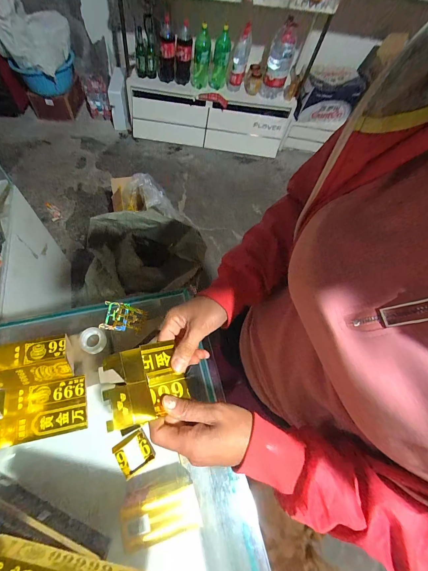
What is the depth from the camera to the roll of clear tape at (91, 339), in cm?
44.9
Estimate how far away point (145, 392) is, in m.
0.277
